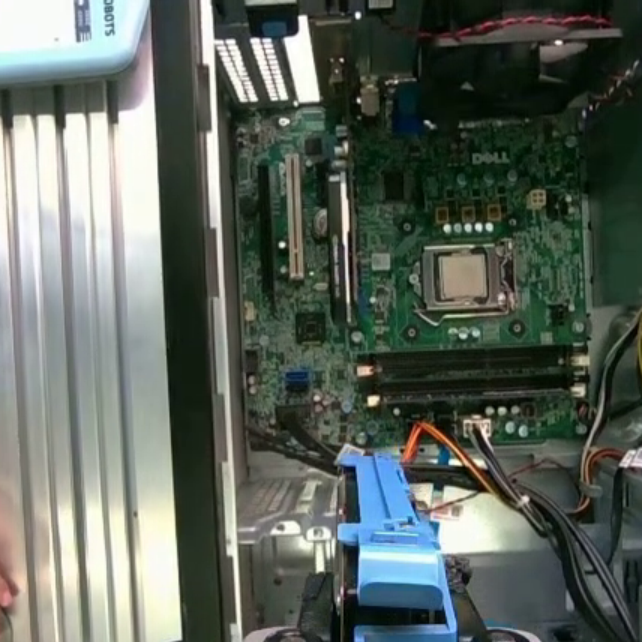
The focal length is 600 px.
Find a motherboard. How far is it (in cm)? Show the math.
Position in the image: (414, 276)
Edge pixels: (241, 280), (583, 271)
Apparent span = √((583 − 241)² + (280 − 271)²) = 342 px
True span ≈ 24.2 cm
Depth = focal length × true span / apparent span = 600 × 24.2 / 342 = 42.5 cm
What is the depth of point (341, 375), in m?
0.42
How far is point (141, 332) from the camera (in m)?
0.45
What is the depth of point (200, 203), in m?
0.27
